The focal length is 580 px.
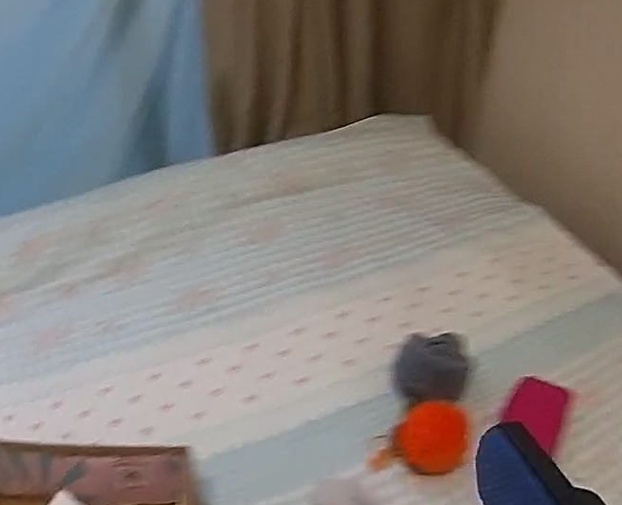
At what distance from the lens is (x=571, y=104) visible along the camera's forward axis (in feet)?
3.046

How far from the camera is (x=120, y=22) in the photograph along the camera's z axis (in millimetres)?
991

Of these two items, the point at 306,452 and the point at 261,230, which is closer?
the point at 306,452

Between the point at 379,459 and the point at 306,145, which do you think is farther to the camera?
the point at 306,145

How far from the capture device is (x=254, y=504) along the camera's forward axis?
20.50 inches

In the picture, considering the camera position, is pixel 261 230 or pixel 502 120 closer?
pixel 261 230

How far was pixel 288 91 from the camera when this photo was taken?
1.014 metres

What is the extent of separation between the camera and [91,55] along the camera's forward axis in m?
1.000

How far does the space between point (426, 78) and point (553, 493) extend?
3.750 feet

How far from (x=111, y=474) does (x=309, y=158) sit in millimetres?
658

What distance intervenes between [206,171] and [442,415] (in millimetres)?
596

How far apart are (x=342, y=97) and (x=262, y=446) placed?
0.724 m

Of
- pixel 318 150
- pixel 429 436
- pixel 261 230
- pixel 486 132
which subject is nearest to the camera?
pixel 429 436

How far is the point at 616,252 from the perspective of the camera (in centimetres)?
92.5

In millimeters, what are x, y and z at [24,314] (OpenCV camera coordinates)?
(-382, 84, 708)

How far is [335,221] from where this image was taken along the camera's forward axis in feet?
2.813

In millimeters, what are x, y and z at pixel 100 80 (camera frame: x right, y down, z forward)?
(-401, -336, 1036)

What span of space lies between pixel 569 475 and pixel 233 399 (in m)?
0.374

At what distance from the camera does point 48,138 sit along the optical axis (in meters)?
1.044

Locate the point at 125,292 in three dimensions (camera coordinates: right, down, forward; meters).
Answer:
(-0.245, 0.054, 0.742)

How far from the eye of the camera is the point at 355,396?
2.032ft

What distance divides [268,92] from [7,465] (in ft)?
2.468

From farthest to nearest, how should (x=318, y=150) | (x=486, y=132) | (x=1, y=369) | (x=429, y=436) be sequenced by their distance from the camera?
(x=486, y=132) → (x=318, y=150) → (x=1, y=369) → (x=429, y=436)
